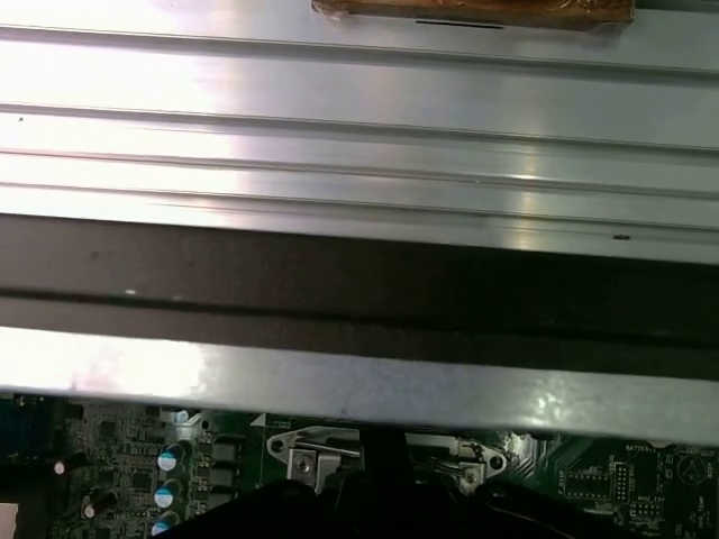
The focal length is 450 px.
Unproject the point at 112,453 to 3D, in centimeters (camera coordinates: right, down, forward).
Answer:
(-10.6, 7.8, 19.2)

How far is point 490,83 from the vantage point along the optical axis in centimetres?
22.5

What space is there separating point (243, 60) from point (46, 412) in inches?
7.45

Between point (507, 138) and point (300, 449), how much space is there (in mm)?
179

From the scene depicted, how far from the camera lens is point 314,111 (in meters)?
0.23

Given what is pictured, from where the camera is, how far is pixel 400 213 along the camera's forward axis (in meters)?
0.23

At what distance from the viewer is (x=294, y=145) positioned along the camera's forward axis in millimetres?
226

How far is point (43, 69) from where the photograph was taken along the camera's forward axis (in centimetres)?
22.5

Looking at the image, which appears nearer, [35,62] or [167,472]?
[167,472]

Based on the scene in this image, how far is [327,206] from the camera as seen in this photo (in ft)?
0.75

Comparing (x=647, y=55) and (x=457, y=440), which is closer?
(x=457, y=440)

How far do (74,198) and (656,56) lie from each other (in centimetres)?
30.4

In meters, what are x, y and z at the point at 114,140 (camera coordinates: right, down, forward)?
(-0.124, -0.068, 0.225)

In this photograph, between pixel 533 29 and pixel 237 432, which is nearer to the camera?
pixel 237 432

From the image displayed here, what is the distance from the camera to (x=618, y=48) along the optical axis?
22.4 cm

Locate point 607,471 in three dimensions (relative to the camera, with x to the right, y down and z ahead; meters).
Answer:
(0.108, 0.085, 0.190)

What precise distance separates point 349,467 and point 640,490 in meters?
0.13

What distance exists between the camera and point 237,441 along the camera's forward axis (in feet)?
0.63

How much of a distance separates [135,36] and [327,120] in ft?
0.35

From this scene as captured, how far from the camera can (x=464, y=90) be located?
0.23 m

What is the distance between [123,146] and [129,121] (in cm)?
1.3
